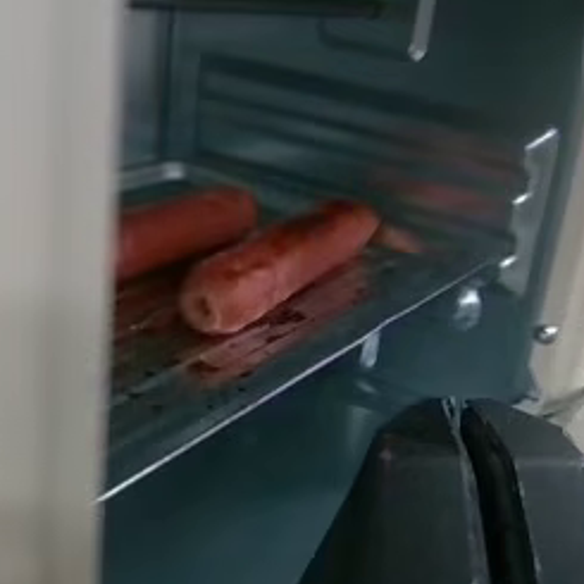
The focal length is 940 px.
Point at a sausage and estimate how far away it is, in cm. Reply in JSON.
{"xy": [244, 282], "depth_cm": 32.4}
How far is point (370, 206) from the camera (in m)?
0.417
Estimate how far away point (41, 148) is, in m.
0.085
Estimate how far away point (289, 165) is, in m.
0.431
